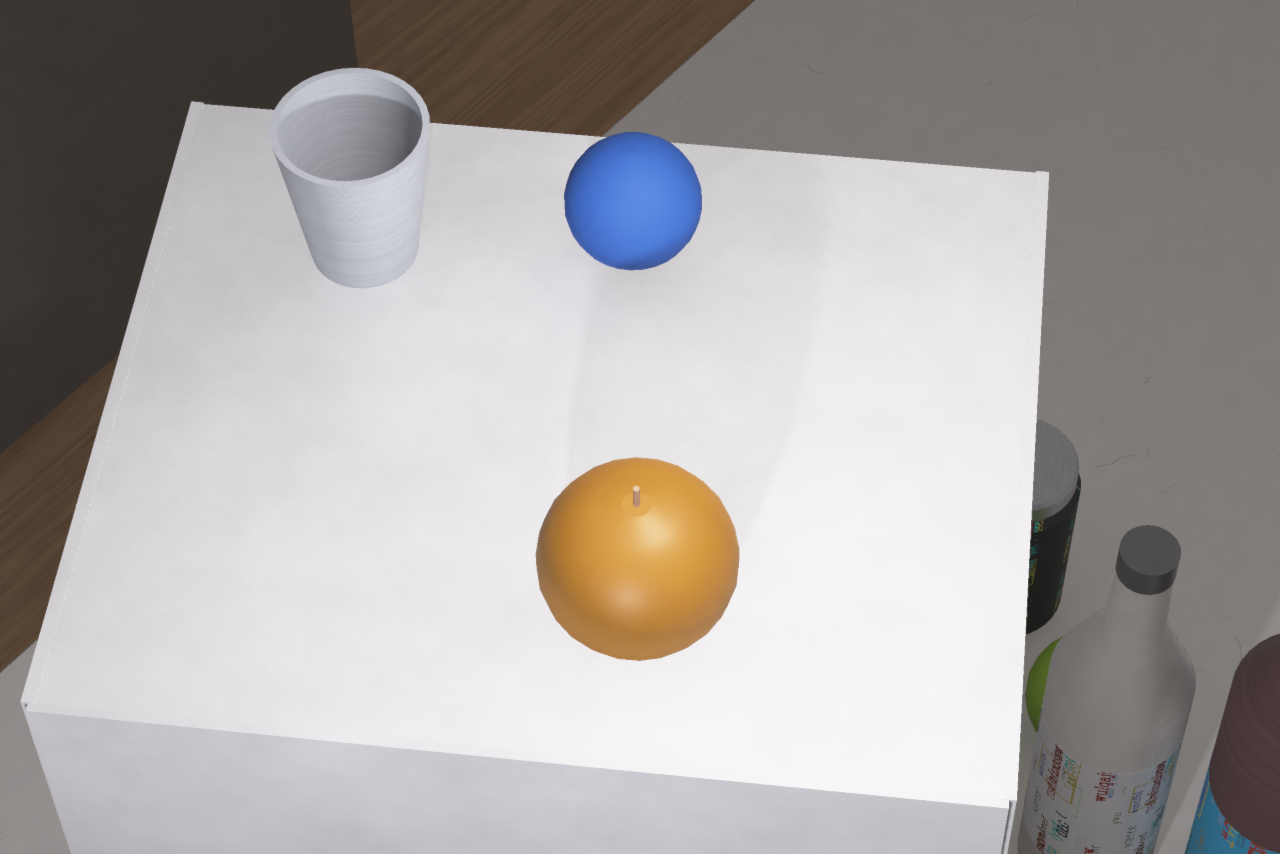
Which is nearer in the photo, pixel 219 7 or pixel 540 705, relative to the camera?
pixel 540 705

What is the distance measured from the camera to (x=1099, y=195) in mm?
2009

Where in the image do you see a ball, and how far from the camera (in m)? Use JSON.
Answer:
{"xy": [633, 201], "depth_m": 1.227}

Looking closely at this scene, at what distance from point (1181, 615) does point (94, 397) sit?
1433mm

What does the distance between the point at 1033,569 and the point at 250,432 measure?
0.648m

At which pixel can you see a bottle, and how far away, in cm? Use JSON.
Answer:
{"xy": [1112, 715], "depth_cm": 153.6}

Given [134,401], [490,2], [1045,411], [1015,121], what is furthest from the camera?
[490,2]

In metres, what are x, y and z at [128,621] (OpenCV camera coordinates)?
(-0.199, 0.076, 1.168)

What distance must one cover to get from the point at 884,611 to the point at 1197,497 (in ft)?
2.418

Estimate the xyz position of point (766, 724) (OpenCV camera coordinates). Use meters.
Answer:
(0.048, 0.112, 1.137)

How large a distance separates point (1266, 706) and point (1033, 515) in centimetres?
25.3

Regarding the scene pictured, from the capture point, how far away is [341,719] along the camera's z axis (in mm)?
1140

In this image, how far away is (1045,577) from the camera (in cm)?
175.0

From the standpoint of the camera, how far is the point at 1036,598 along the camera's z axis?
5.788 feet

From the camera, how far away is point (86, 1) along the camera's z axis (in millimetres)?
2639

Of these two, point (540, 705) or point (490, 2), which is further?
point (490, 2)

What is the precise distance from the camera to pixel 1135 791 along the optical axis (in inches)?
62.47

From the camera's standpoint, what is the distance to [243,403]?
123.1 cm

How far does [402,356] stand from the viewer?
1245 mm
